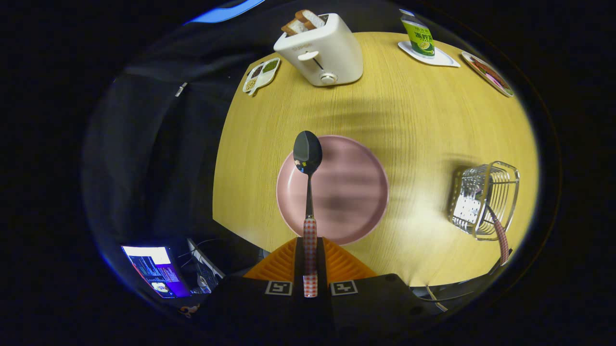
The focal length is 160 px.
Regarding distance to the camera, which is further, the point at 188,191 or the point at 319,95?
the point at 188,191

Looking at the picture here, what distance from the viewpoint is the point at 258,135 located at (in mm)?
392

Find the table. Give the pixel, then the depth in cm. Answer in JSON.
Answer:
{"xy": [409, 129], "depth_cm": 21.7}

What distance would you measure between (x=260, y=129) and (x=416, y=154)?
0.375m

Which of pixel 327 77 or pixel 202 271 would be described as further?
pixel 202 271

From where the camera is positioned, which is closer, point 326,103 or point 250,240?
point 326,103

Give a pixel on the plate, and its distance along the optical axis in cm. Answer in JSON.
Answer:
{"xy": [356, 192], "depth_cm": 25.0}

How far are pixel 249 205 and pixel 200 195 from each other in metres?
0.663

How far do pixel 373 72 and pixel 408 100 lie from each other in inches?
4.61

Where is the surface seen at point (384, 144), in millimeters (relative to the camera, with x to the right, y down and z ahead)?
(122, -66, 239)

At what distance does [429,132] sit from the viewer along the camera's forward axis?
0.198 m

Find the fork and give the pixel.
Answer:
(500, 238)

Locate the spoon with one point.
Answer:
(308, 182)

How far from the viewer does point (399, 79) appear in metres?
0.221

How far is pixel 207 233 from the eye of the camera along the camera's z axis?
85.1cm

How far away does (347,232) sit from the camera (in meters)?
0.247

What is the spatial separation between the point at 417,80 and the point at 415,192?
26.1 cm

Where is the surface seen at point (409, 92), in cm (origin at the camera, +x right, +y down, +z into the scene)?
(18.6, -19.2, 21.3)

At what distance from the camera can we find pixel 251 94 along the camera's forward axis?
1.452ft

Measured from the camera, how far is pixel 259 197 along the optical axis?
368mm

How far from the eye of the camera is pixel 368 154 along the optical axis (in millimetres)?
235
